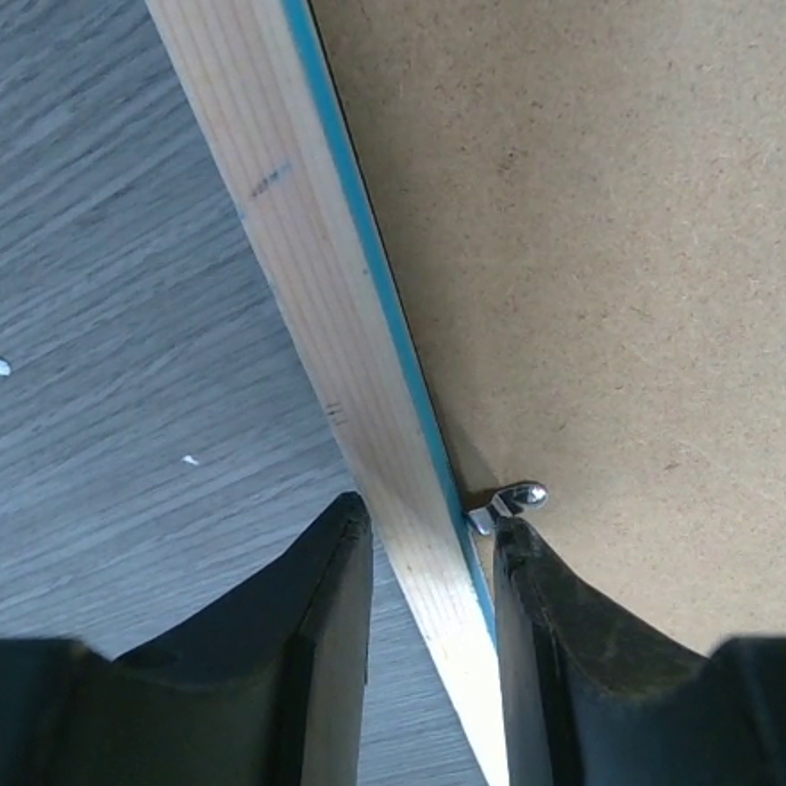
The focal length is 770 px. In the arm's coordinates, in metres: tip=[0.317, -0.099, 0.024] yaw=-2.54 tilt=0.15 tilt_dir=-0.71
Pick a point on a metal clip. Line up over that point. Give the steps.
Metal clip: pixel (515, 497)
Where the gripper would land: (434, 509)
Offset right in the image ≈ 0.016 m
Offset up in the image ≈ -0.003 m
Image right, in the arm's axes = (cos(yaw), sin(yaw)) = (cos(-2.54), sin(-2.54)) = (-0.824, -0.566)
Image up, in the arm's axes = (-sin(yaw), cos(yaw)) = (0.566, -0.824)
Move = offset right · image right + offset up · image up = 0.016 · (-0.824, -0.566) + (-0.003) · (0.566, -0.824) = (-0.015, -0.007) m
Goal = tip + move = (0.317, -0.099) + (-0.015, -0.007) = (0.302, -0.106) m
Distance to move = √((-0.015)² + (-0.007)²) = 0.017 m
Lined up already (within 0.02 m)? 0.017 < 0.02, so yes
